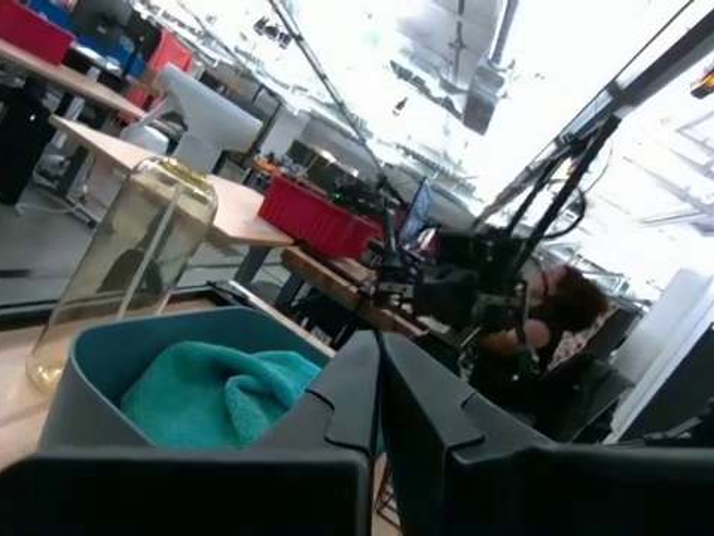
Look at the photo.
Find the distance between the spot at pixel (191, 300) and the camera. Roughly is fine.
About 0.7m.
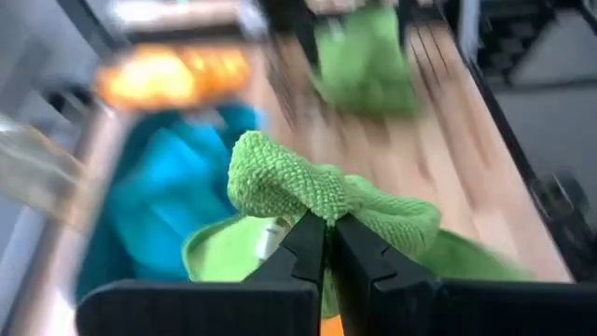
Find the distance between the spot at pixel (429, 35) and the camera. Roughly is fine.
About 0.6m.
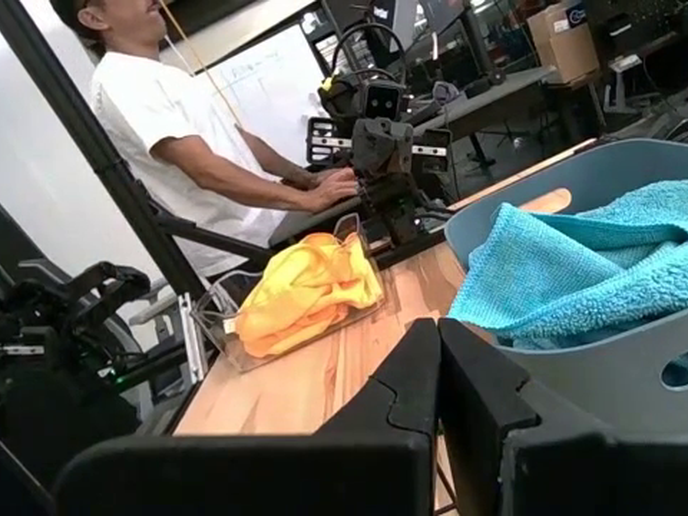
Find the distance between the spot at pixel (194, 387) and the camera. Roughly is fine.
About 0.7m.
